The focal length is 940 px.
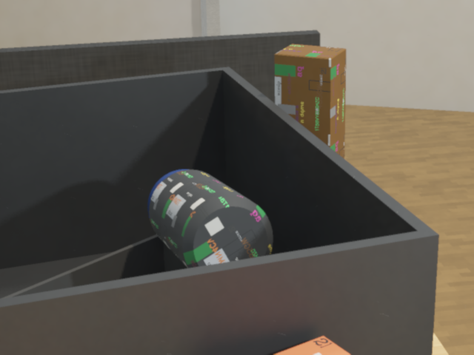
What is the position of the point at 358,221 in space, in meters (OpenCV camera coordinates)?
(0.079, 0.029, 0.612)

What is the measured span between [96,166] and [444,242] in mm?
1953

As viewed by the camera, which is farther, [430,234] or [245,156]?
[245,156]

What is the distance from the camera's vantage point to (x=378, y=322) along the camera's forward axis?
533 millimetres

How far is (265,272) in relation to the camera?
49.9 cm

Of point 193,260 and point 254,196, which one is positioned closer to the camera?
point 193,260

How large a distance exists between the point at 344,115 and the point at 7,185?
0.31 meters

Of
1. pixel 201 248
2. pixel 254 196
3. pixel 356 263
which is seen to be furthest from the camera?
pixel 254 196

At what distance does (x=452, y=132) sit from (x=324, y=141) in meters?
2.90

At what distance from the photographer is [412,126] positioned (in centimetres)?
364.8

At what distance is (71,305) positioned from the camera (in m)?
0.47

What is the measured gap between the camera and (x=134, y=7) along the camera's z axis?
4056mm

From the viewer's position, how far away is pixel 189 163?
89.4 cm

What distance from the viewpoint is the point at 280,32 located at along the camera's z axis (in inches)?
44.19

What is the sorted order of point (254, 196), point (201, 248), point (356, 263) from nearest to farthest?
1. point (356, 263)
2. point (201, 248)
3. point (254, 196)

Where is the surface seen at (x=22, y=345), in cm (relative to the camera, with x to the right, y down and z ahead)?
(-10.7, 8.4, 47.1)

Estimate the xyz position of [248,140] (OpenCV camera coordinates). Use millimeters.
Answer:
(10, -33, 823)

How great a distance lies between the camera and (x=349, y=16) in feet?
12.49

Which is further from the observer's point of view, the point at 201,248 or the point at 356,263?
the point at 201,248

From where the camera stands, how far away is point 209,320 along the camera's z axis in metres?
0.50

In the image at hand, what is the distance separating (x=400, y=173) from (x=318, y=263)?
272.9 centimetres

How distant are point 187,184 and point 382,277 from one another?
0.707 feet

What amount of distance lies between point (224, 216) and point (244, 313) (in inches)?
5.51
